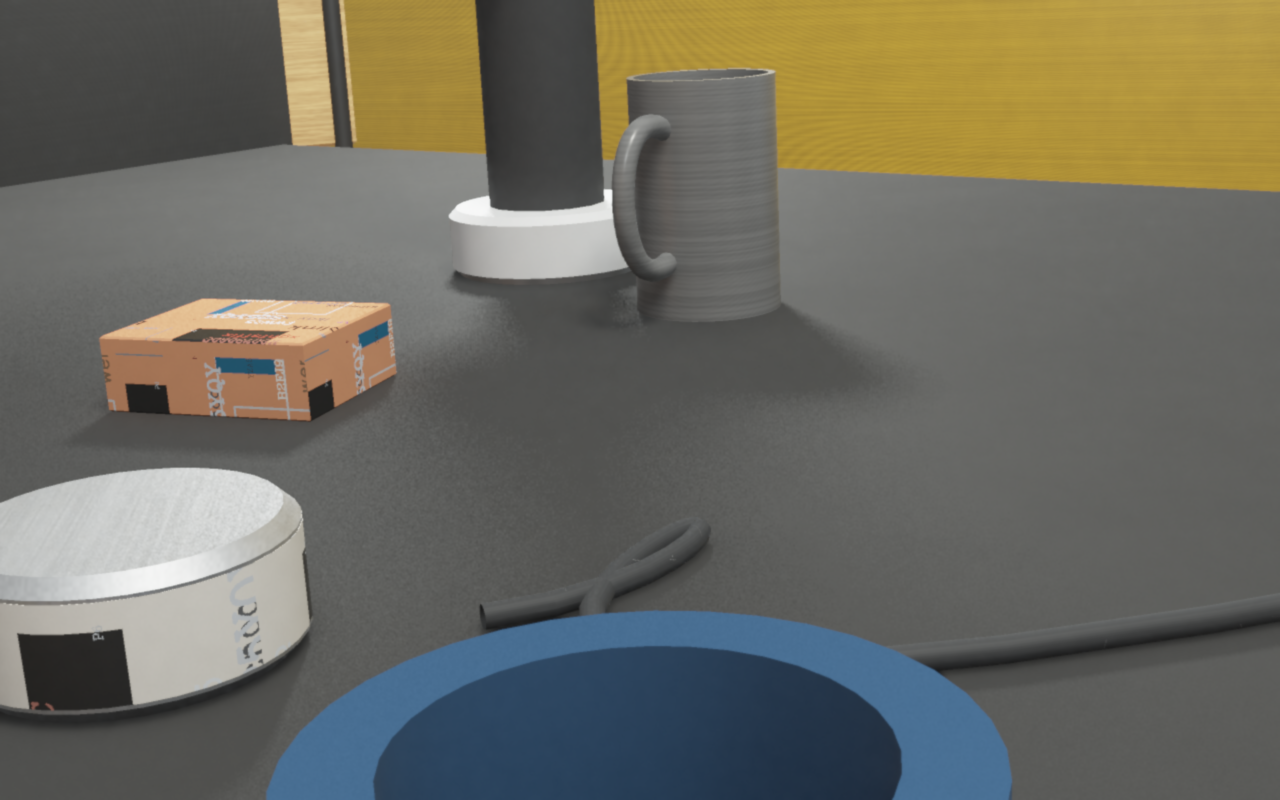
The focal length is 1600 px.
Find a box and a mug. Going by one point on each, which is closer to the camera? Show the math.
Box: at (249, 359), depth ≈ 59.1 cm
Mug: at (700, 194), depth ≈ 70.6 cm
Depths: 59.1 < 70.6
Closer to the camera: box
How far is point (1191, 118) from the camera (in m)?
3.253
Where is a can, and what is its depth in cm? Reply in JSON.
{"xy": [146, 592], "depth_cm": 35.1}
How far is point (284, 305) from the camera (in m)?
0.651
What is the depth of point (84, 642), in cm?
35.0
